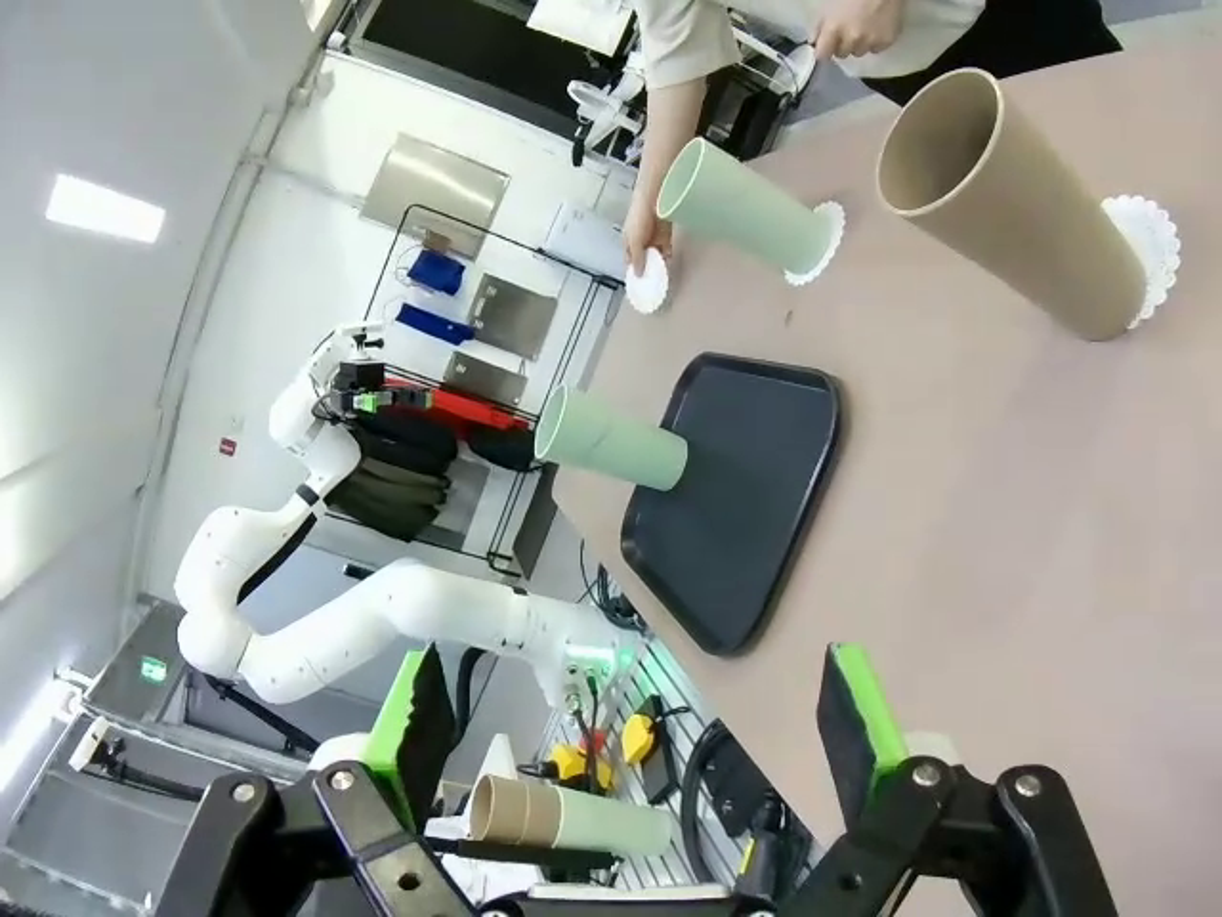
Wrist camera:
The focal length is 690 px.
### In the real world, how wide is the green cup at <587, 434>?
6.6 cm

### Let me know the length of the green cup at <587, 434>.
16.8 cm

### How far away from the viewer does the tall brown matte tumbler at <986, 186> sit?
24.6 cm

